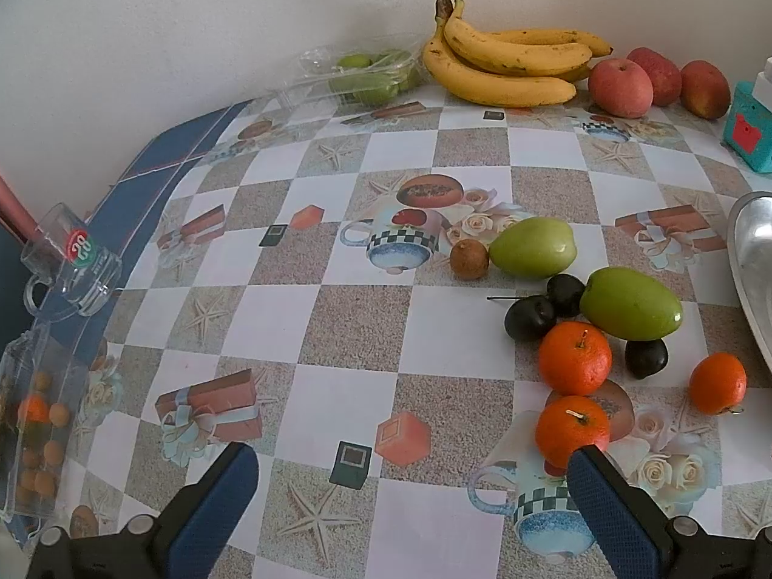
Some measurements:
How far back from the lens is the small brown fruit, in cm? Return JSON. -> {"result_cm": 22.2}
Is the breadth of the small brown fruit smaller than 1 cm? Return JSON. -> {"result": false}
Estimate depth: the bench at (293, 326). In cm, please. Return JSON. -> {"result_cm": 24.5}
